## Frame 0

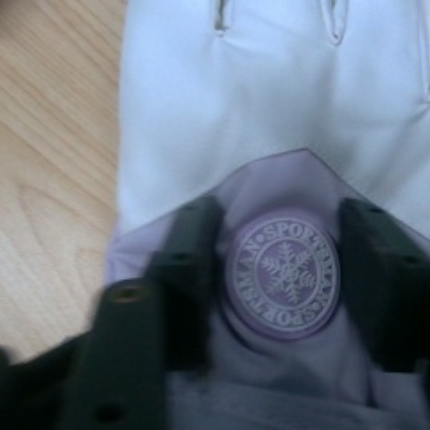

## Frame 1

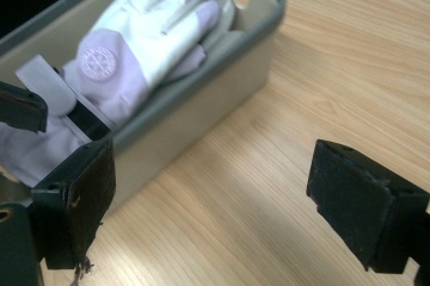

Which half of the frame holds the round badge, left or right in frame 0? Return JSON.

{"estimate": "right"}

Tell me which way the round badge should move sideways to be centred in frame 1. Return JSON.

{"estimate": "right"}

